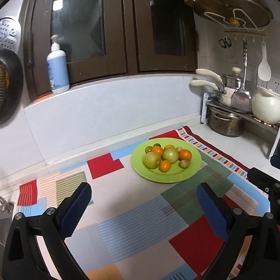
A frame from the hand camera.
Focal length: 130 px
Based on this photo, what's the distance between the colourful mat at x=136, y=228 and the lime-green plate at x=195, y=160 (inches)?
10 inches

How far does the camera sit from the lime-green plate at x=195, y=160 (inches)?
15 inches

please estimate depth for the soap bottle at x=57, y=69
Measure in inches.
11 inches

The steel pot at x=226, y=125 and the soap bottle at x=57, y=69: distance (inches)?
26 inches

